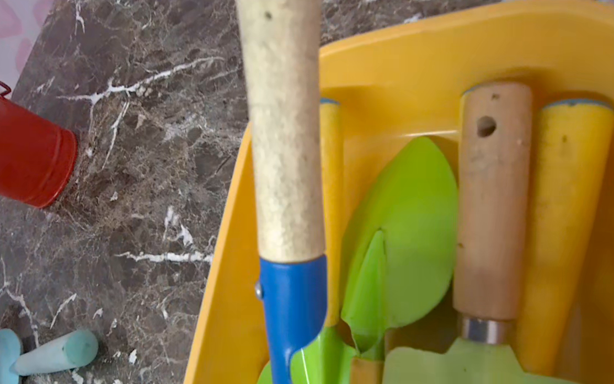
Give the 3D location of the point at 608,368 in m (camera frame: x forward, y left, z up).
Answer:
(0.132, -0.107, -0.059)

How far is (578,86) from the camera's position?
0.150 m

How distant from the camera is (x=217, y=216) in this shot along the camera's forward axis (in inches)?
10.78

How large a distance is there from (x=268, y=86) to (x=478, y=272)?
99 millimetres

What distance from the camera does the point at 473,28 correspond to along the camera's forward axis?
153mm

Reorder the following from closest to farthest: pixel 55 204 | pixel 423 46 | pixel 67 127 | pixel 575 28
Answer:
pixel 575 28, pixel 423 46, pixel 55 204, pixel 67 127

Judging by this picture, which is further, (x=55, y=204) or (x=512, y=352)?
(x=55, y=204)

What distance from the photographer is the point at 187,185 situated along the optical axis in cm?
30.0

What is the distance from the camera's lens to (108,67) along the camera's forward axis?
0.432m

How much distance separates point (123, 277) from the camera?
0.987 feet

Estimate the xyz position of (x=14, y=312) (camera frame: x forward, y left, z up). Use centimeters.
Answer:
(36.6, 30.9, -11.9)

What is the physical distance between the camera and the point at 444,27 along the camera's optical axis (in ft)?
0.511

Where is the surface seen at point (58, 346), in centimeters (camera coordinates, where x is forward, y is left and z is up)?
(26.4, 19.0, -11.0)

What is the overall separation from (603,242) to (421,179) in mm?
73

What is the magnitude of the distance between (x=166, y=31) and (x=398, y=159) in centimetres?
30.6

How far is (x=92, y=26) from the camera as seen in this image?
0.490 m

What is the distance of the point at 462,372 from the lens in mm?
139

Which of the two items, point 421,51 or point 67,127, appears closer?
point 421,51

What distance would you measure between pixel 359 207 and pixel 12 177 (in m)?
0.364

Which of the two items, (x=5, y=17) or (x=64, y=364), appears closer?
(x=64, y=364)

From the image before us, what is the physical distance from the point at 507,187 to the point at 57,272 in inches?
15.41

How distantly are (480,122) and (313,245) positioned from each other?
8.5 cm

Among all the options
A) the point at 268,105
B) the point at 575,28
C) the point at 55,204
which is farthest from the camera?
the point at 55,204
